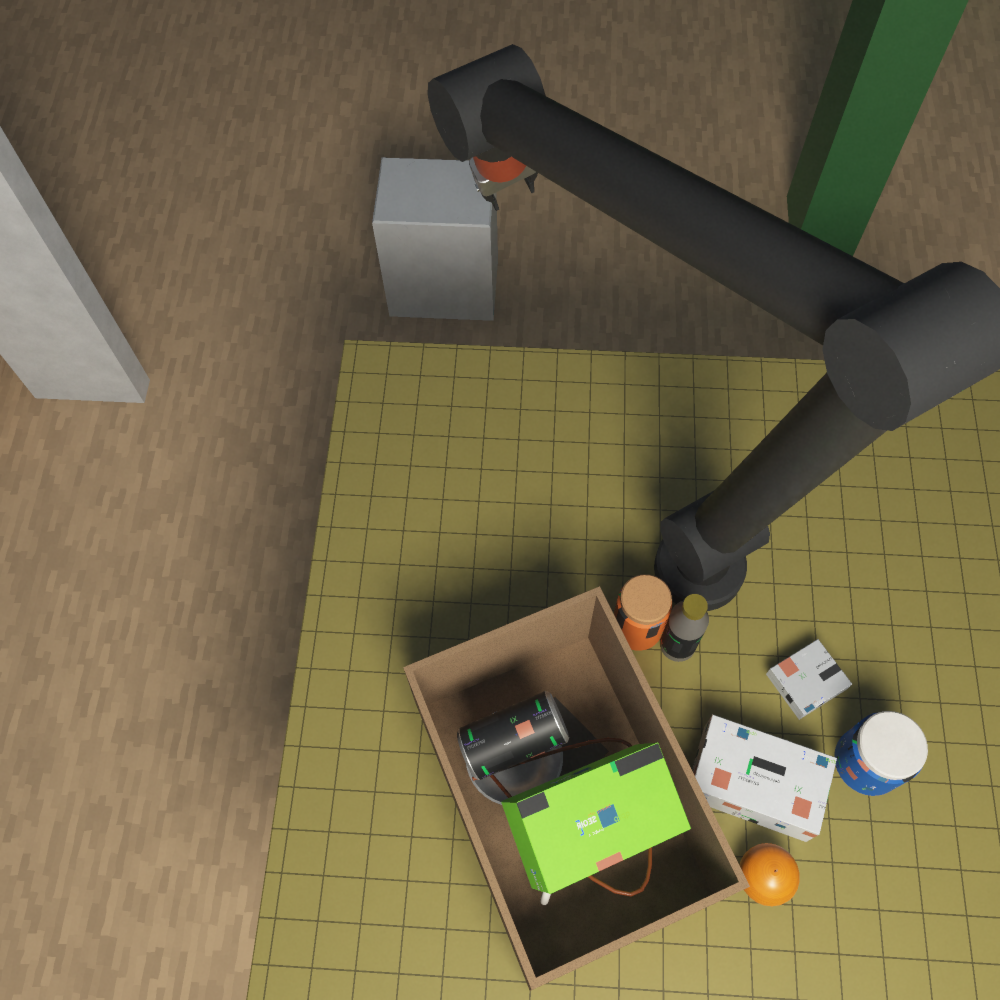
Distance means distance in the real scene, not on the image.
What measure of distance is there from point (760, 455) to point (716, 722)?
410 millimetres

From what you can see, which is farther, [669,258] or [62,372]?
[669,258]

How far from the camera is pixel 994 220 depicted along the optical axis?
2702 millimetres

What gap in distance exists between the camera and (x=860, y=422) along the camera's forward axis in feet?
2.883

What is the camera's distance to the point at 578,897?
4.237 feet

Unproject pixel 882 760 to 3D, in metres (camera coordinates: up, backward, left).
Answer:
(-0.313, -1.255, -0.460)

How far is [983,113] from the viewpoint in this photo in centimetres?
286.2

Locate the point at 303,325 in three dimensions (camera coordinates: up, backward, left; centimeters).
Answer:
(43.3, -259.0, 48.8)

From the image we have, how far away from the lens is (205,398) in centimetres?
250.2

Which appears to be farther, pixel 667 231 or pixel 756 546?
pixel 756 546

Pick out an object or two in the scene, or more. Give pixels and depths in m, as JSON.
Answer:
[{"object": "can", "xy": [512, 735], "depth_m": 1.222}, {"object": "box", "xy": [808, 679], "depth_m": 1.381}]

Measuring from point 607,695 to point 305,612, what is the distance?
434 millimetres

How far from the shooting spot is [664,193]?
95.9cm

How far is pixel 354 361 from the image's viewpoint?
1.640m

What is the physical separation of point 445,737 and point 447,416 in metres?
0.491

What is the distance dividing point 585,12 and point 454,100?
7.137 feet

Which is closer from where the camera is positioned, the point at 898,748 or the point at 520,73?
the point at 520,73

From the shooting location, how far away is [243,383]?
2.519 metres
